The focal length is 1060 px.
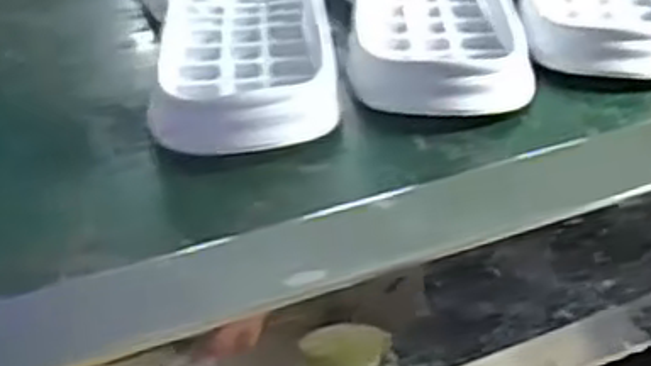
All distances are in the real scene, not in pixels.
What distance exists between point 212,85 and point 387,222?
0.124 m

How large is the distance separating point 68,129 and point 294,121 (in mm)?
104

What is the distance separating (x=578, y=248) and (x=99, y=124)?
213 millimetres

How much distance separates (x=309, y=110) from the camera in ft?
1.486

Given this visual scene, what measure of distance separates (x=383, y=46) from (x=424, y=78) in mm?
55

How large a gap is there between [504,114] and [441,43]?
6.1cm

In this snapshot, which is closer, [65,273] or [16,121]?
[65,273]

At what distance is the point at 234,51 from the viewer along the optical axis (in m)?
0.508

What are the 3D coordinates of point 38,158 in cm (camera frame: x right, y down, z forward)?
(-12.3, -1.1, 45.7)

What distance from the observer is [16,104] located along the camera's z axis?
1.609 ft

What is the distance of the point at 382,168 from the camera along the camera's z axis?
440 mm

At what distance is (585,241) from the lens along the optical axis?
0.406 m

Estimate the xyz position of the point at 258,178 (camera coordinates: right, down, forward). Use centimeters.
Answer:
(-2.7, -0.2, 43.1)

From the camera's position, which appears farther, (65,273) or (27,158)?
(27,158)

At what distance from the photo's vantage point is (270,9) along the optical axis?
22.03 inches

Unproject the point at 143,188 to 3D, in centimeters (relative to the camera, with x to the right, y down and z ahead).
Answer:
(-7.2, 0.2, 42.3)

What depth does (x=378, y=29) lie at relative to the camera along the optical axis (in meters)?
0.535

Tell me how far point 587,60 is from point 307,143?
144 mm

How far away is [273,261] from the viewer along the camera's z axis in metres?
0.388

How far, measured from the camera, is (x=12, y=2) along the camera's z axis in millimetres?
598
